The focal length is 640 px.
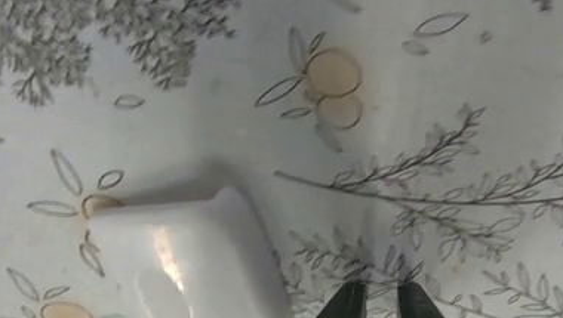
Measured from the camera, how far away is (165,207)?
143 millimetres

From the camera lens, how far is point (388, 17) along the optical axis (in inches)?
4.57

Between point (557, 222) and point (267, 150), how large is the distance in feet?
0.209

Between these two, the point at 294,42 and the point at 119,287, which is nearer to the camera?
the point at 294,42

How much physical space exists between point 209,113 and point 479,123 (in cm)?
5.3

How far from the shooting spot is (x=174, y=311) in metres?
0.156

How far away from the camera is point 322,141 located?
13.1 centimetres

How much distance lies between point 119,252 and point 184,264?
0.049ft

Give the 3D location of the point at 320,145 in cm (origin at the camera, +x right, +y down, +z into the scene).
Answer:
(0.8, -0.3, 13.1)

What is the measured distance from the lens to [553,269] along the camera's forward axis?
137mm

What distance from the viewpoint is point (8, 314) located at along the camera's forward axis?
168 mm

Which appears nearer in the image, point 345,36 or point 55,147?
point 345,36

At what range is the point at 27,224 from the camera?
0.501ft

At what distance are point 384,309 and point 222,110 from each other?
6.1cm

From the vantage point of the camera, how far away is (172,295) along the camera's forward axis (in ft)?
0.503

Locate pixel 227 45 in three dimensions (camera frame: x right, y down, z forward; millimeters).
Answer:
(-9, -21, 124)

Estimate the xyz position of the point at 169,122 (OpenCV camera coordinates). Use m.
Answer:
(-0.022, -0.007, 0.134)

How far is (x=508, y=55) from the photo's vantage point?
11.5 centimetres

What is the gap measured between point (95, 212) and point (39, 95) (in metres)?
0.028

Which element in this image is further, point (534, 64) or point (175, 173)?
point (175, 173)
